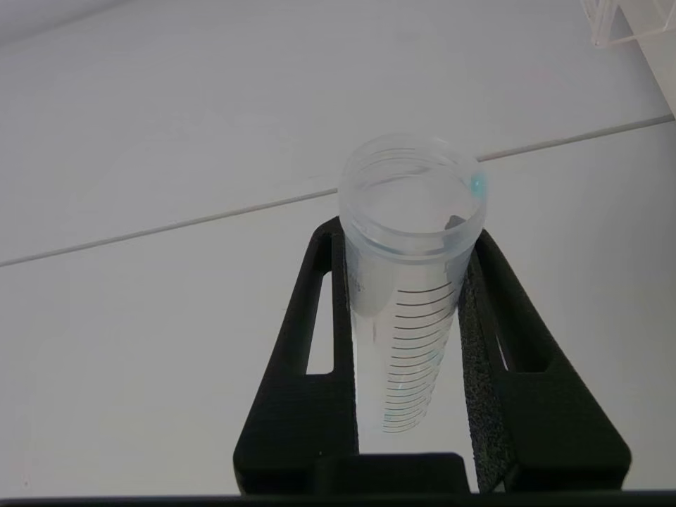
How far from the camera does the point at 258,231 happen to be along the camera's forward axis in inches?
17.52

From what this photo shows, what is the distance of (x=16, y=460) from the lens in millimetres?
462

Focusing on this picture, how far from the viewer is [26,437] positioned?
0.466m

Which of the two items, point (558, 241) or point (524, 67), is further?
point (524, 67)

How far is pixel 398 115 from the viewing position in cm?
43.4

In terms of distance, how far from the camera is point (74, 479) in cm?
43.3

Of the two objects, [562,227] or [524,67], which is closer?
[562,227]

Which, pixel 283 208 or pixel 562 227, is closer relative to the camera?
pixel 562 227

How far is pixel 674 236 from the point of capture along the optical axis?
31.3 cm

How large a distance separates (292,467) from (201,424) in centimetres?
37.1

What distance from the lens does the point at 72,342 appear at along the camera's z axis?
484 mm

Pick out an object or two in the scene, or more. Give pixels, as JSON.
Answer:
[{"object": "tube", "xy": [412, 282]}]

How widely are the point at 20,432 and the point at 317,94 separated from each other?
0.455 m

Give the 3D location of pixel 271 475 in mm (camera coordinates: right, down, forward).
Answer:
(-9, 32, 66)

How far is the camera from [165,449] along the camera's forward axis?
0.406 metres

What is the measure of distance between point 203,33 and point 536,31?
1.289 ft

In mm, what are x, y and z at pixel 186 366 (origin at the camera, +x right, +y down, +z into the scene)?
(-138, 103, 424)

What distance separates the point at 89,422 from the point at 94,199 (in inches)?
9.70
